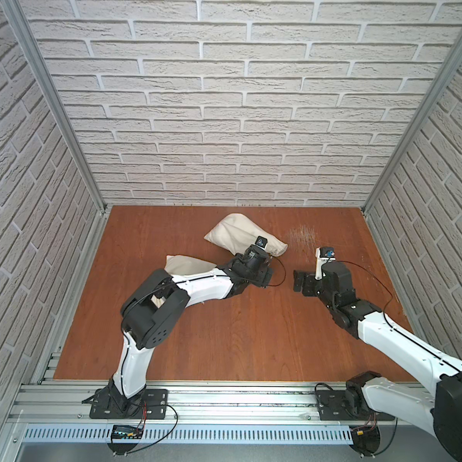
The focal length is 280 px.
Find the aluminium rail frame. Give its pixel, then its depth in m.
(262, 417), 0.765 m
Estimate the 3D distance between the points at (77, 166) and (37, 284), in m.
0.47
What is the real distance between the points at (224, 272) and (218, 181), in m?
0.56
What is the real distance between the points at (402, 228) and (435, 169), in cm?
24.0
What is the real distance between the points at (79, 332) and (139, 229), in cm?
44.2
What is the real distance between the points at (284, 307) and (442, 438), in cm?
52.5
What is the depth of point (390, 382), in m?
0.62
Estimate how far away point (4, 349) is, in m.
0.71
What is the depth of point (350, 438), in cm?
71.5
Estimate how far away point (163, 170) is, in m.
1.12
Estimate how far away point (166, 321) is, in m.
0.50
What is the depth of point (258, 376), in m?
0.81
